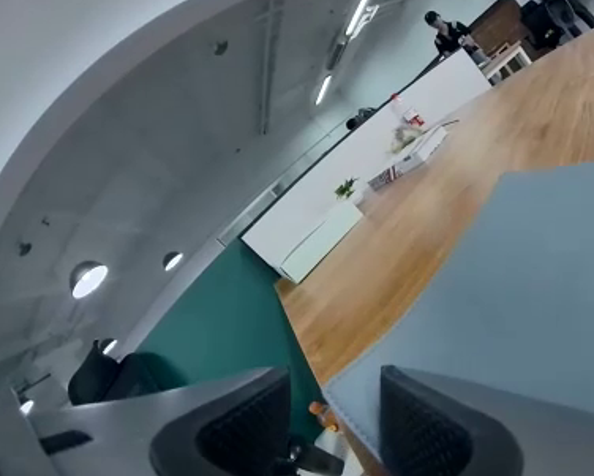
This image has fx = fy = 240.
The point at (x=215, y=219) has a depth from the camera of 5.03 meters.
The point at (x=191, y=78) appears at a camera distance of 2.93 meters.
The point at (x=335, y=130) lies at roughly 5.38 meters from the camera.
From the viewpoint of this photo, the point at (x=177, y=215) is 4.99 meters away.
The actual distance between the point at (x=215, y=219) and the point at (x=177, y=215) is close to 0.84 meters.
